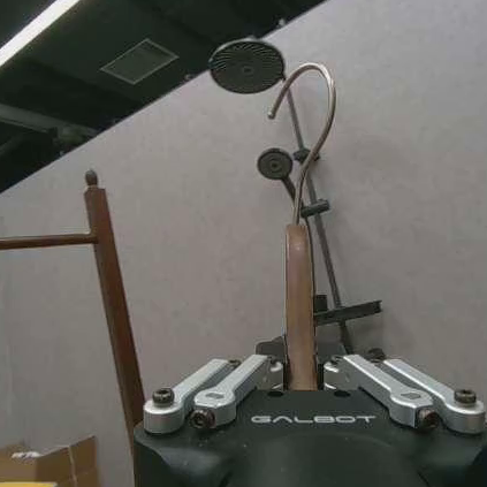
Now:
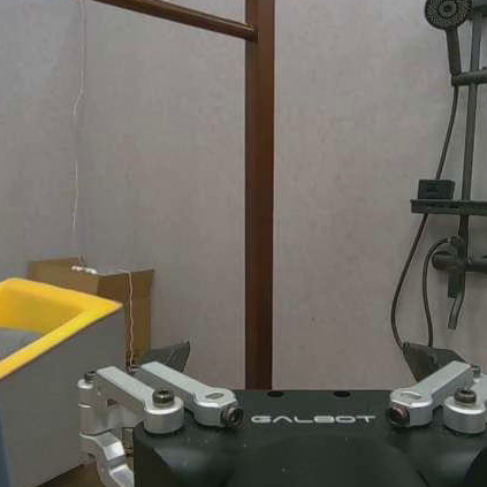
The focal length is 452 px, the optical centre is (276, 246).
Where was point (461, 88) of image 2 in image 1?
[309, 218]
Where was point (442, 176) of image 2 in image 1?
[316, 292]
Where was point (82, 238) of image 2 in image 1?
[21, 421]
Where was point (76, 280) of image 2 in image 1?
[12, 470]
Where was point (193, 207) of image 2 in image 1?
hidden
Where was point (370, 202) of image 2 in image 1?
[268, 325]
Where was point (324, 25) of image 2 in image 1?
[197, 188]
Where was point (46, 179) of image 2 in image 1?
out of view
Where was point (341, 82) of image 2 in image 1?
[220, 230]
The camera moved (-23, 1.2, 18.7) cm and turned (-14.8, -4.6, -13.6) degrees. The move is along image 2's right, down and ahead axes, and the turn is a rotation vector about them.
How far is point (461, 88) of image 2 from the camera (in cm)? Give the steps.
Match in image 1: (309, 218)
Lens distortion: small
Corrected for the turn = (309, 218) rotated by (14.8, 4.6, 13.6) degrees = (369, 110)
Shift in x = 369 - 461 = -92 px
Pixels from centre = 369 - 276 = 93 px
Depth = (focal length * move right - pixels from centre * move ahead) / shift = (452 * (-23) - 93 * 18.7) / (-92) = (-10396 - 1739.1) / (-92) = -12135.1 / (-92) = 131.9 cm
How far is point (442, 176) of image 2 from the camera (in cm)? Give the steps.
Match in image 1: (316, 292)
Lens distortion: small
Corrected for the turn = (316, 292) rotated by (14.8, 4.6, 13.6) degrees = (355, 188)
Shift in x = 355 - 442 = -87 px
Pixels from centre = 355 - 276 = 79 px
Depth = (focal length * move right - pixels from centre * move ahead) / shift = (452 * (-23) - 79 * 18.7) / (-87) = (-10396 - 1477.3) / (-87) = -11873.3 / (-87) = 136.5 cm
